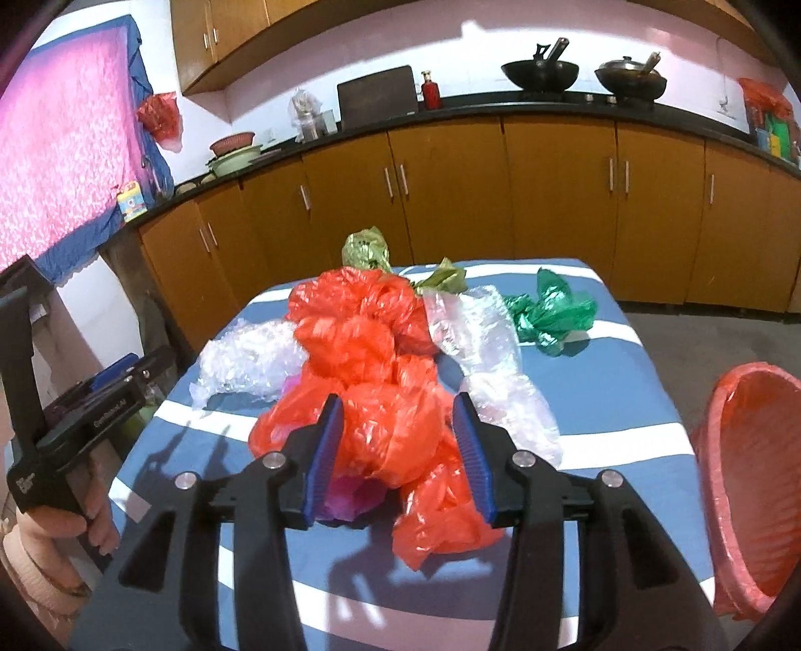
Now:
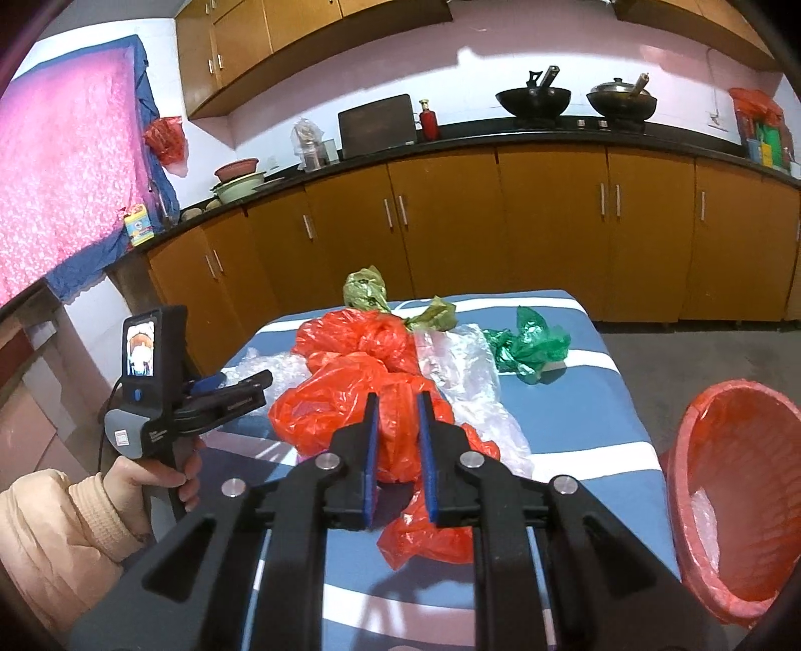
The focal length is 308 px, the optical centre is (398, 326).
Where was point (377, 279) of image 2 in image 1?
[378, 240]
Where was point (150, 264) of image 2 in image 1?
[143, 239]
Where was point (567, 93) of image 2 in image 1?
[575, 67]
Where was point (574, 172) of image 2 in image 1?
[582, 145]
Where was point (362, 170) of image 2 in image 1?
[362, 139]
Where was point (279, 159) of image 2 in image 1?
[275, 132]
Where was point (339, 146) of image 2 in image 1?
[338, 118]
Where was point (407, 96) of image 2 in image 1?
[408, 68]
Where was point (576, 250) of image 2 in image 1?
[582, 225]
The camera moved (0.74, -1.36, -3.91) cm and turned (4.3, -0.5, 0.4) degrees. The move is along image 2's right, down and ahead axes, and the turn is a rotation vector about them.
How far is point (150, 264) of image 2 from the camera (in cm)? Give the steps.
Match in image 1: (143, 239)
Lens distortion: too large to triangulate
Depth by eye ~ 85.7 cm
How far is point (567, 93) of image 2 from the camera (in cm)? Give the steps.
Match in image 1: (575, 67)
Lens distortion: too large to triangulate
Depth by eye ~ 75.7 cm
